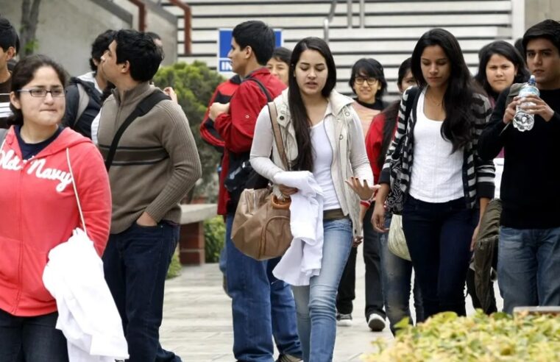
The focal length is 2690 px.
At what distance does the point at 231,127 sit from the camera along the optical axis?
52.4 ft

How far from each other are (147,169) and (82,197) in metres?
2.75

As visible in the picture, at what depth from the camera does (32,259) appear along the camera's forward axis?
36.0ft

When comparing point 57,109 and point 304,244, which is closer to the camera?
point 57,109

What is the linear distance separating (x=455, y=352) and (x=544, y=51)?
16.3 feet

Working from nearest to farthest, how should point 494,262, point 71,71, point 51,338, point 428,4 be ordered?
1. point 51,338
2. point 494,262
3. point 71,71
4. point 428,4

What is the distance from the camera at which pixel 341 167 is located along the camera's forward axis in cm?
1416

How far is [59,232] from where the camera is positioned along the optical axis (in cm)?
1108

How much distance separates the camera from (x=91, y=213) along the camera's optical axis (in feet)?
36.7

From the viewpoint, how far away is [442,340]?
26.4ft

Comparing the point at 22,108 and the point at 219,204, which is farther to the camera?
the point at 219,204

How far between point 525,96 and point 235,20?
34712 millimetres

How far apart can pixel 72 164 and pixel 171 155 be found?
9.03 ft

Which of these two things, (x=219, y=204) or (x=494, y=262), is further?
(x=219, y=204)

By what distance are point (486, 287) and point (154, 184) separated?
1.81m

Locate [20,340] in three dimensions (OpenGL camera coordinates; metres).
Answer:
(-1.07, -0.66, -11.08)

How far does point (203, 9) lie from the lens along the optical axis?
4725cm

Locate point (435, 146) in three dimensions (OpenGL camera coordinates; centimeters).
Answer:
(80, 18, -1392)

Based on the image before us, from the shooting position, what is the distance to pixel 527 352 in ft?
25.0

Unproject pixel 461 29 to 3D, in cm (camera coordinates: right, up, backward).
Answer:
(299, 251, -4447)

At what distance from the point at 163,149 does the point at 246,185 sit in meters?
1.93

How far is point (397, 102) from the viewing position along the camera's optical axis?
1734 centimetres

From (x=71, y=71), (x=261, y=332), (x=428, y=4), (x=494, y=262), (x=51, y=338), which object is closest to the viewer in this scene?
(x=51, y=338)
